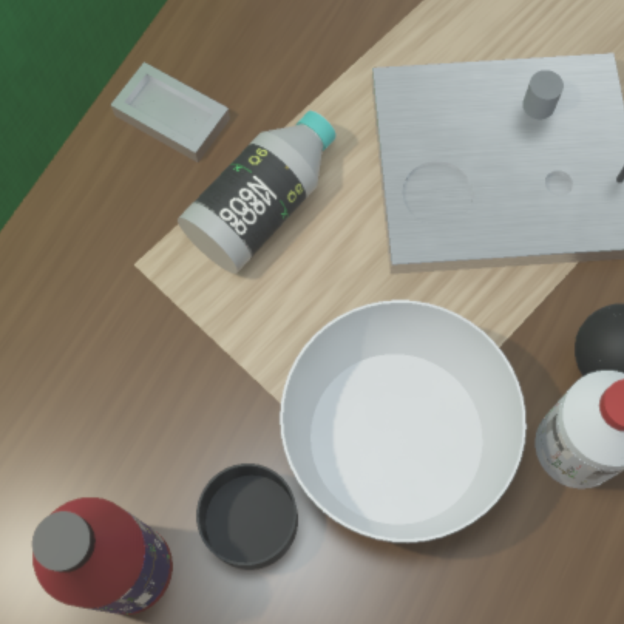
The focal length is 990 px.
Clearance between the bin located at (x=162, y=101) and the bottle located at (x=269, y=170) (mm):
37 millimetres
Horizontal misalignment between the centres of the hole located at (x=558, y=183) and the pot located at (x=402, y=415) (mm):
232 millimetres
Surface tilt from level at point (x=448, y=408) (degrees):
0 degrees
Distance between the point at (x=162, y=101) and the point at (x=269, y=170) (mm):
138 millimetres
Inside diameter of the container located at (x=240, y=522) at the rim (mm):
63 millimetres
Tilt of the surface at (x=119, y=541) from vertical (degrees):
26 degrees
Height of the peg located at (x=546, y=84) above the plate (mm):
30 millimetres
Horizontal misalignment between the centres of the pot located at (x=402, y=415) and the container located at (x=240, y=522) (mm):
119 millimetres
